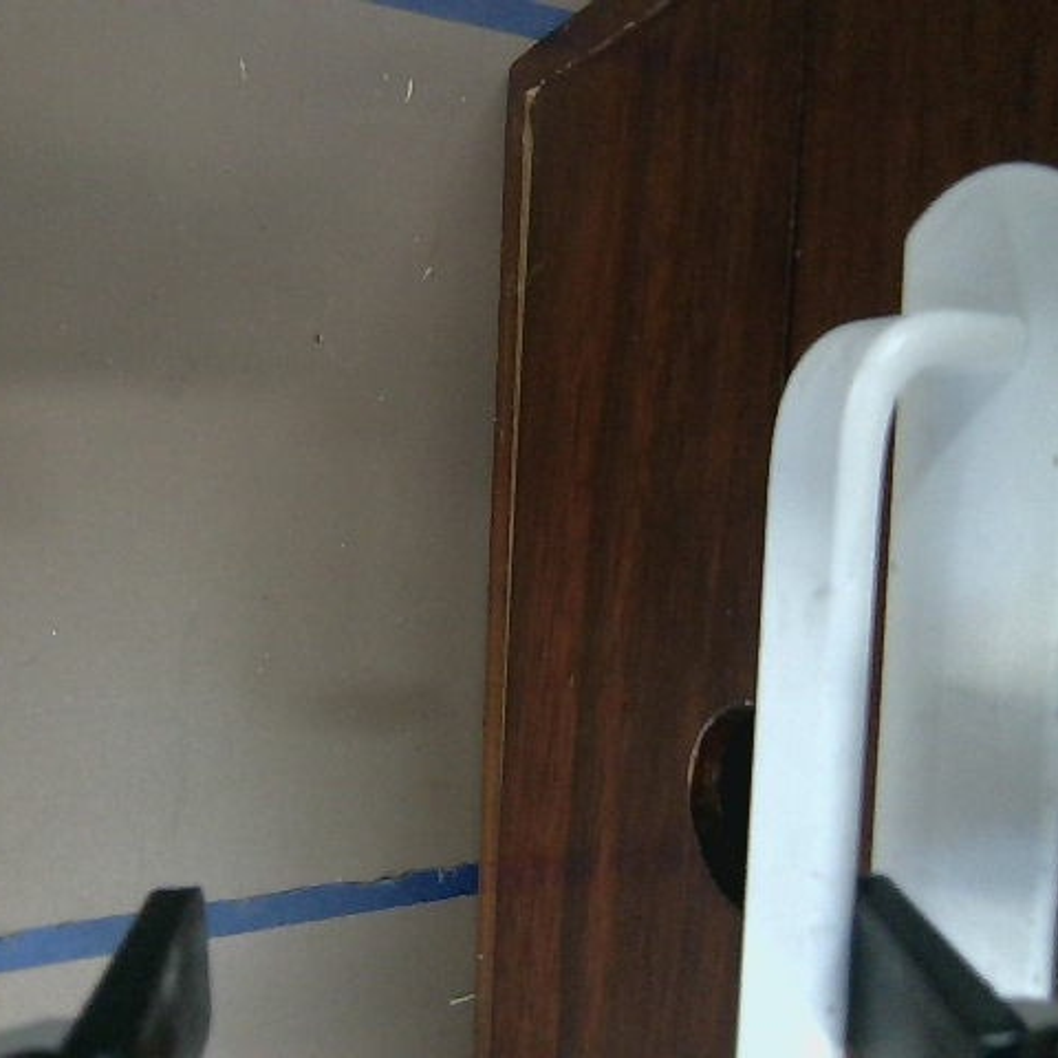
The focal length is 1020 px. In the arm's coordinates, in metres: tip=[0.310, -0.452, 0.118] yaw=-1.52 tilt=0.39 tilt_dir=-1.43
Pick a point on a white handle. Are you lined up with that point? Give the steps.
White handle: pixel (986, 364)
Going straight down, the gripper lands at: (307, 727)
Error right in the picture ≈ 0.051 m
Error up in the picture ≈ 0.081 m
Picture right, in the arm's axes = (cos(yaw), sin(yaw)) = (cos(-1.52), sin(-1.52)) = (0.051, -0.999)
Picture up, in the arm's axes = (-sin(yaw), cos(yaw)) = (0.999, 0.051)
Move = error right × picture right + error up × picture up = 0.051 × (0.051, -0.999) + 0.081 × (0.999, 0.051) = (0.084, -0.047) m
Target = tip + move = (0.310, -0.452) + (0.084, -0.047) = (0.394, -0.499) m
Distance to move = √(0.084² + (-0.047)²) = 0.096 m
Lined up (within 0.02 m)? 0.096 ≥ 0.02, so no
